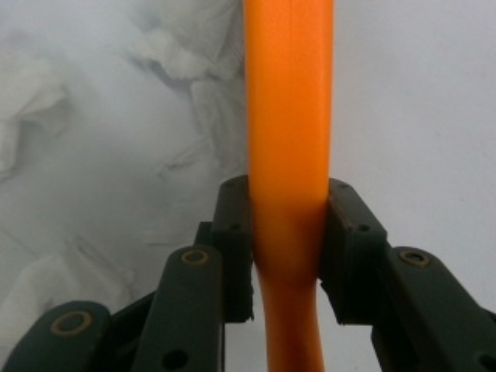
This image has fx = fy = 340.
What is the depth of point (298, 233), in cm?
9.0
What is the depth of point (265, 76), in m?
0.081
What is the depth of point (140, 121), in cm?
14.6
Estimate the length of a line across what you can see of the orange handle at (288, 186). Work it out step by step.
Real size ~ 2.0 cm
Endpoints: (250, 186), (327, 186)
Size in pixels = 327 - 250 = 77 px
